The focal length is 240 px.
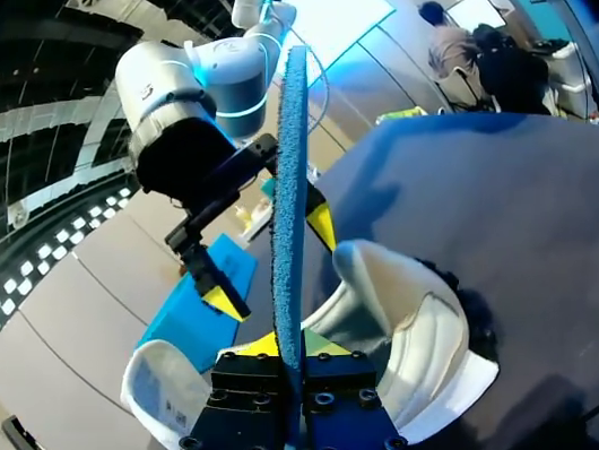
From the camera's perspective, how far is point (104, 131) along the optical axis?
3.88 m

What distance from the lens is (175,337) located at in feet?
1.20

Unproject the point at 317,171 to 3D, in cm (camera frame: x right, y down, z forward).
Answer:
(13.8, -42.4, 185.6)

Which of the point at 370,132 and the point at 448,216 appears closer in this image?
the point at 448,216

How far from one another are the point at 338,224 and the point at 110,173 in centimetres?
693.0

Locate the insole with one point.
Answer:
[291, 222]

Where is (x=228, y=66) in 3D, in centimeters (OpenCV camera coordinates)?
(-8.8, -20.5, 24.8)

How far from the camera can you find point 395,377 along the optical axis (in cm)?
6.9

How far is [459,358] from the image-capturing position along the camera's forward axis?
0.261 ft

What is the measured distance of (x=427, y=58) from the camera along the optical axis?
1382mm

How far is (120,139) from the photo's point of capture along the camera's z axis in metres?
4.63

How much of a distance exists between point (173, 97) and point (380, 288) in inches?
9.04

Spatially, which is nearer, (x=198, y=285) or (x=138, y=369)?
(x=138, y=369)

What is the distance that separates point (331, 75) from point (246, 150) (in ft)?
6.39

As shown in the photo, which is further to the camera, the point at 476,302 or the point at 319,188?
the point at 319,188

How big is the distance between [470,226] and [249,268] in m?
0.57

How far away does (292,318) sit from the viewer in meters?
0.07

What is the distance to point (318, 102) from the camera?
189.4 centimetres
